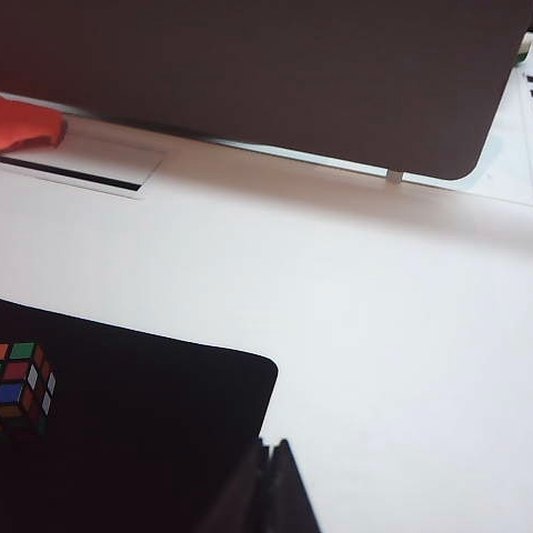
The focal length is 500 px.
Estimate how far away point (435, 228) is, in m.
0.649
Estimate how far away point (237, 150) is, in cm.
73.5
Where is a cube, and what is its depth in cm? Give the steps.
Location: (7, 380)
Edge pixels: (7, 343), (7, 442)
Apparent span = 442 − 343 = 99 px
Physical span ≈ 7.6 cm
Depth = focal length × physical span / apparent span = 500 × 7.6 / 99 = 38.4 cm
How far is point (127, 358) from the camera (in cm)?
46.4
